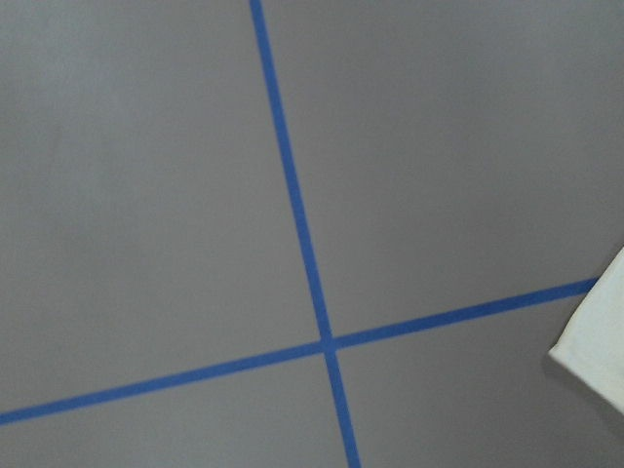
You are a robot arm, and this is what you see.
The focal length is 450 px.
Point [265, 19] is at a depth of 38 centimetres.
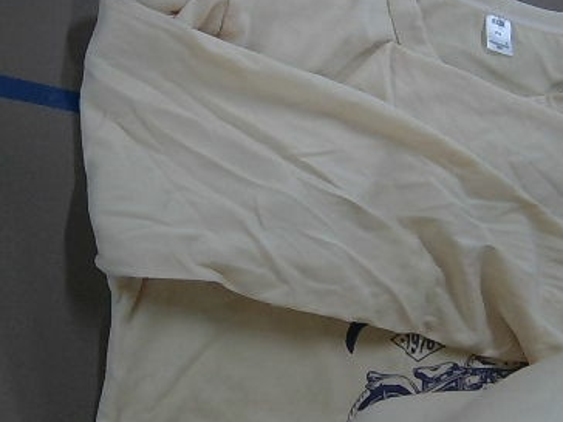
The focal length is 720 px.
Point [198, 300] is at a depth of 36 centimetres.
